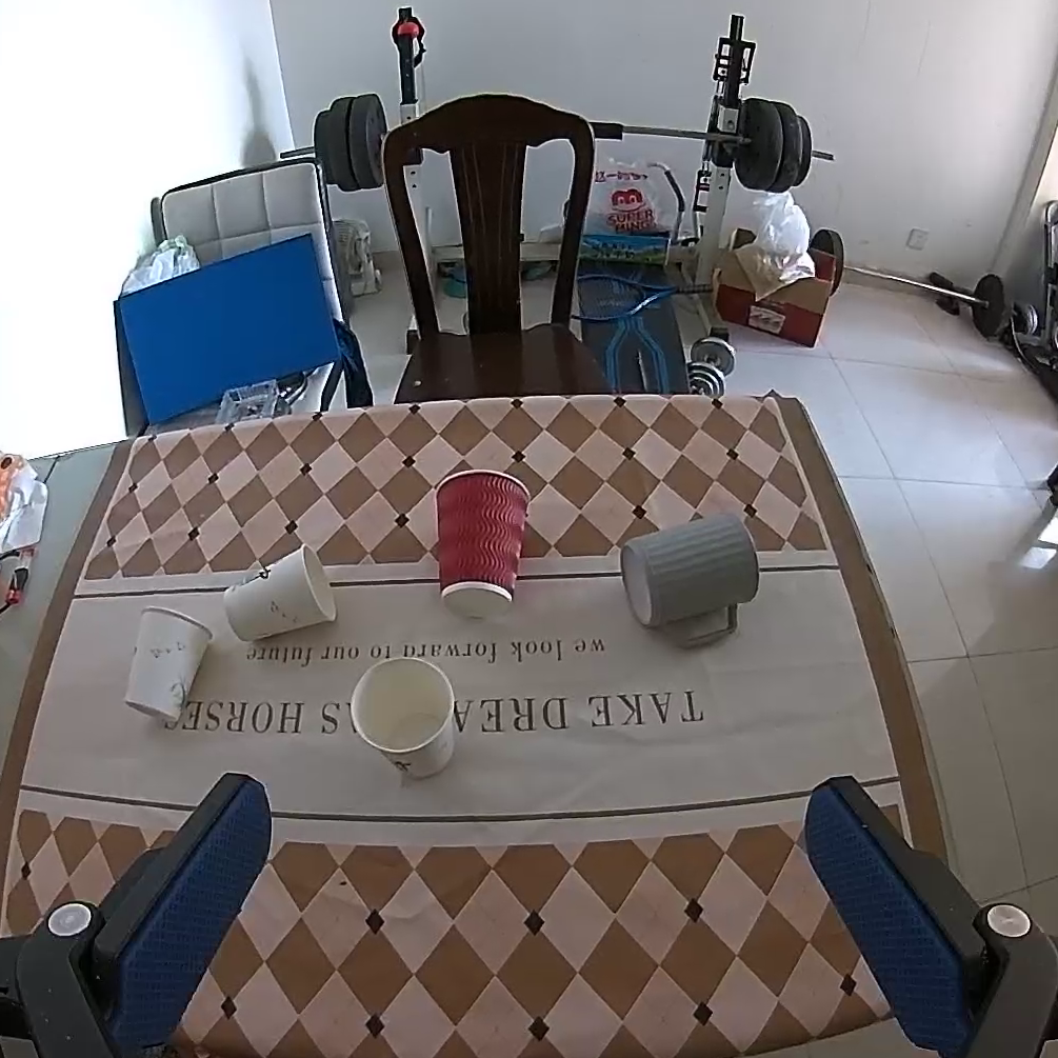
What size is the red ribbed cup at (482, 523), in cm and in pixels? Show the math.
True span: about 13.1 cm
Edge pixels: (482, 471), (482, 616)
Apparent span = 616 - 471 = 145 px
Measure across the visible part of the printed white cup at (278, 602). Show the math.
True span: about 6.2 cm
Edge pixels: (263, 566), (290, 630)
Apparent span = sqrt((290 - 263)^2 + (630 - 566)^2) = 69 px
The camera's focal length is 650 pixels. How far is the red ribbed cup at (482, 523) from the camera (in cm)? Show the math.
Distance from the camera = focal length * true span / apparent span = 650 * 13.1 / 145 = 58.7 cm
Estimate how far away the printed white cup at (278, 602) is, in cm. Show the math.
Distance from the camera = focal length * true span / apparent span = 650 * 6.2 / 69 = 58.4 cm
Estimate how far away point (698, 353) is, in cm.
187.1
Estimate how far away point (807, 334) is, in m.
2.039
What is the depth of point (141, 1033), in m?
0.062
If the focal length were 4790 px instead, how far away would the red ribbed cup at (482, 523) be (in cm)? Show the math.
Distance from the camera = focal length * true span / apparent span = 4790 * 13.1 / 145 = 432.8 cm
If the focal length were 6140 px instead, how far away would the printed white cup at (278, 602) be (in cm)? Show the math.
Distance from the camera = focal length * true span / apparent span = 6140 * 6.2 / 69 = 551.7 cm
